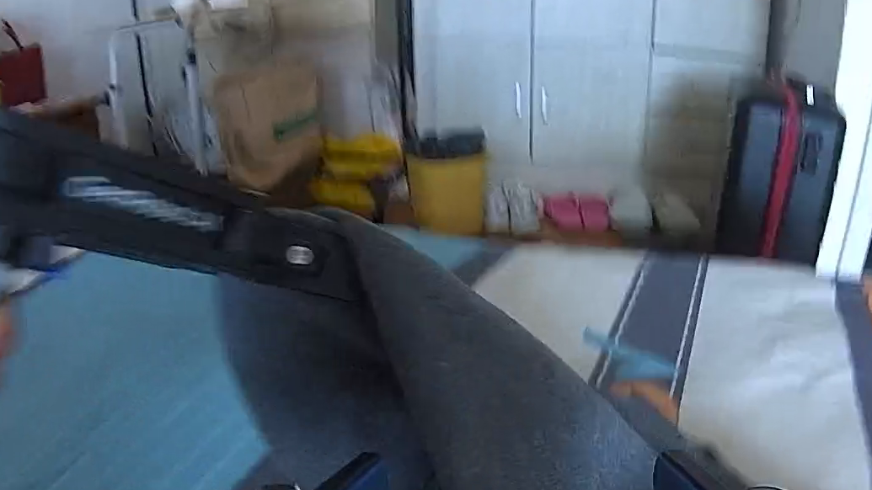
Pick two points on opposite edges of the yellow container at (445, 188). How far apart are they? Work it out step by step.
Actual span: about 19.5 cm
Edges: (411, 194), (484, 194)
Span in the image = 484 - 411 = 73 px
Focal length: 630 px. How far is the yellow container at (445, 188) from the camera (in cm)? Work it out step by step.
Depth = focal length * actual span / span in the image = 630 * 19.5 / 73 = 168.3 cm
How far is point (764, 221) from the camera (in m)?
1.124
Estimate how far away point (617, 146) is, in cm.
188.7
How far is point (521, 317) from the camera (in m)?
0.508
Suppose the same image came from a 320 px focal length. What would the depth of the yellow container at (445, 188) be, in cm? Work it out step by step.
Depth = focal length * actual span / span in the image = 320 * 19.5 / 73 = 85.5 cm
